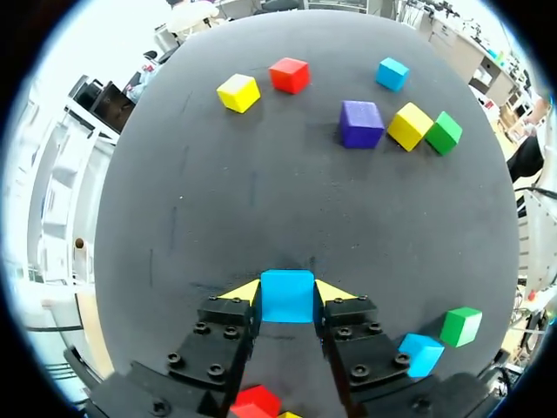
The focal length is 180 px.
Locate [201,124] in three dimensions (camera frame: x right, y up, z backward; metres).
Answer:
(-0.100, 0.103, -0.180)

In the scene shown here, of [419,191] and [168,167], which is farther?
[168,167]

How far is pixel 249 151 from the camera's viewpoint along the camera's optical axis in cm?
16.2

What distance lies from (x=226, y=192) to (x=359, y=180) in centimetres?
11.4

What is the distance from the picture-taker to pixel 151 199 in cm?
16.7

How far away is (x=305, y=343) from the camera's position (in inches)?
4.72

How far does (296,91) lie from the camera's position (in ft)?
0.552

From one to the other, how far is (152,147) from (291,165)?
0.194 meters

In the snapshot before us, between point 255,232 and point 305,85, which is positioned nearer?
point 255,232

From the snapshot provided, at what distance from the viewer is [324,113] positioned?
0.162m

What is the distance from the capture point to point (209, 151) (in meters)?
0.169

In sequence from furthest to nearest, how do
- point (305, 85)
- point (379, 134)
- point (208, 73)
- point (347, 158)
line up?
point (208, 73), point (305, 85), point (347, 158), point (379, 134)

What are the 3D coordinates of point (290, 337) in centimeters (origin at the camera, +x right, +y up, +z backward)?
(0.3, -10.0, -12.3)

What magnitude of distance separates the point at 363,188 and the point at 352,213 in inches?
0.93

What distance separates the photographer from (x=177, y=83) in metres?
0.221

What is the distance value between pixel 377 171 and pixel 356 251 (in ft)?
0.233

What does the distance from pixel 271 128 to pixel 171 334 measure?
0.237 m

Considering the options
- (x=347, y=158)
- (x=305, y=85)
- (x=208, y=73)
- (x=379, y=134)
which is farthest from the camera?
(x=208, y=73)

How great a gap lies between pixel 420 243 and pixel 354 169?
0.087 metres

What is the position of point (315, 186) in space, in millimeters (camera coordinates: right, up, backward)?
(23, 21, -146)

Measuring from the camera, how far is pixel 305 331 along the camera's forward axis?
0.401 ft

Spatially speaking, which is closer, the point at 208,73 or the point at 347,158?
the point at 347,158

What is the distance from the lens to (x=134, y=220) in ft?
0.545
